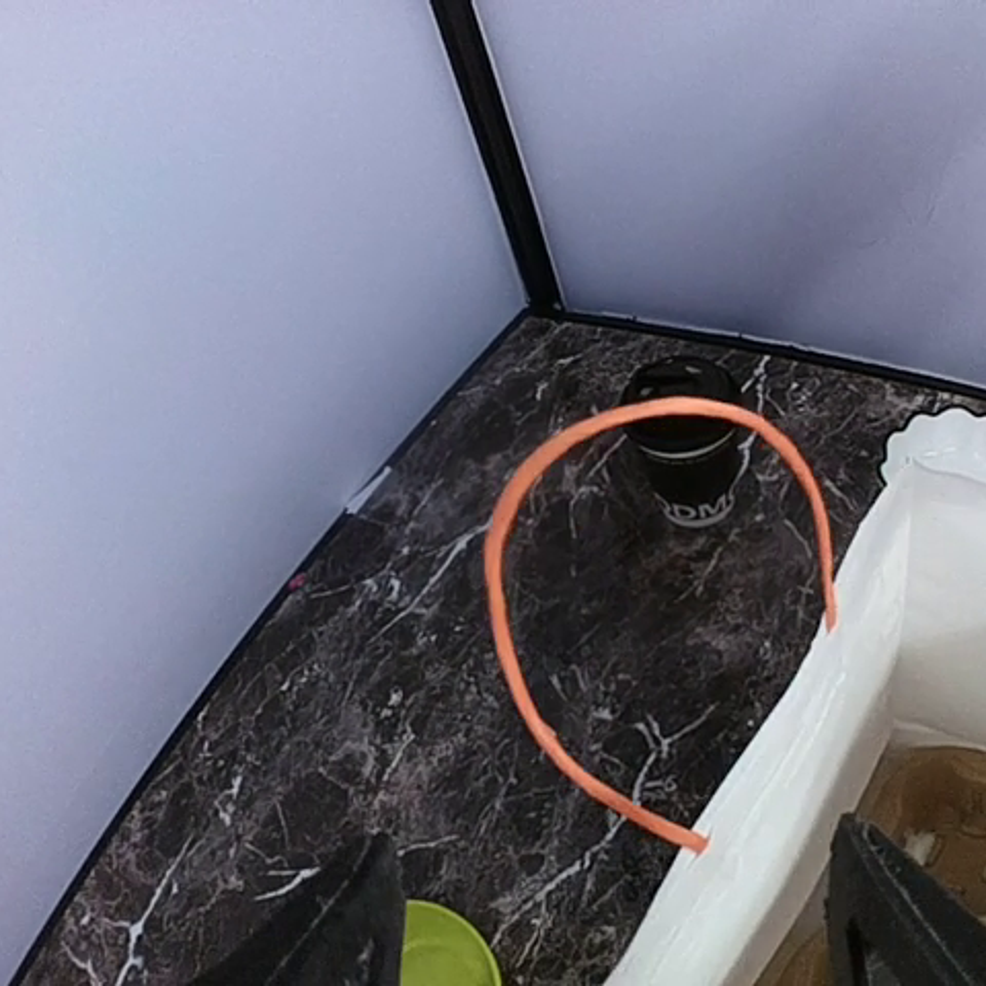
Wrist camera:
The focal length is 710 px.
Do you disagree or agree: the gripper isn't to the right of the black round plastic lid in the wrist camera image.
Agree.
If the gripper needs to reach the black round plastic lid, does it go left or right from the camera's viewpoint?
Right.
